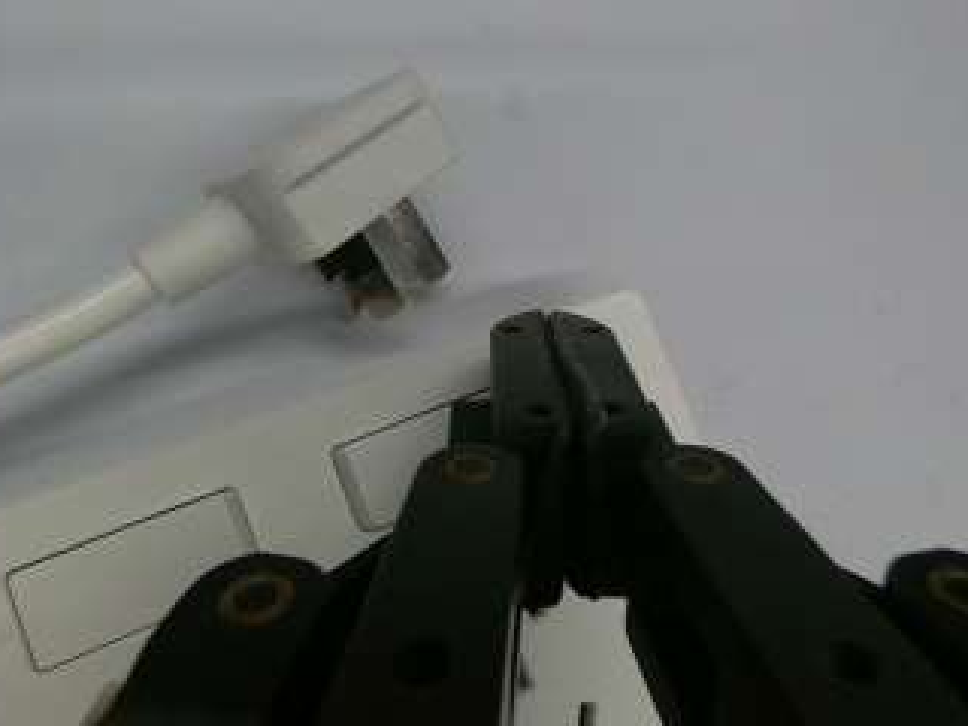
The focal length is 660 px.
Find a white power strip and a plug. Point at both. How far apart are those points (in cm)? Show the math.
White power strip: pixel (13, 603), depth ≈ 8.4 cm
Plug: pixel (322, 192), depth ≈ 9.8 cm
Offset in the image plane ≈ 6.7 cm
Depth offset = 9.8 - 8.4 = 1.4 cm
Straight-line distance = √(offset in the image plane² + depth offset²) = √(6.7² + 1.4²) = 6.8 cm
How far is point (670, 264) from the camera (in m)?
0.150
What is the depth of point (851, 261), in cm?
16.9
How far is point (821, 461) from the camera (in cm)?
15.4
